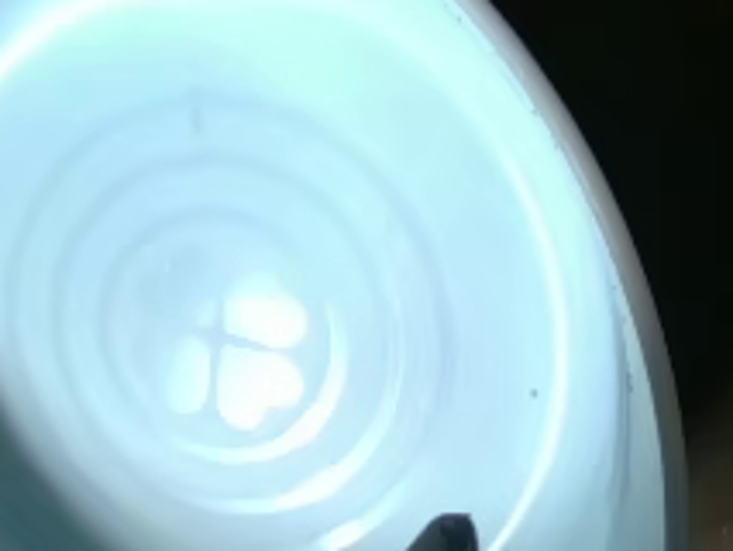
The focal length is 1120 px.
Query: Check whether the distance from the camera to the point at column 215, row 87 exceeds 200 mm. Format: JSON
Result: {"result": false}
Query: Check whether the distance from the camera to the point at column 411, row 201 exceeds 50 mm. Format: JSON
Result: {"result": true}
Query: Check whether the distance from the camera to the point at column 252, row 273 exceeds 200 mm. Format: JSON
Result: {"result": false}
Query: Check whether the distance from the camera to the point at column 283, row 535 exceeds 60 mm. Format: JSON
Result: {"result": true}
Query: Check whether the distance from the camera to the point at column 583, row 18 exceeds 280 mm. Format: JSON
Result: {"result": false}
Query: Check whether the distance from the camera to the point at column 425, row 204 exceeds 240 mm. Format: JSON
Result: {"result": false}
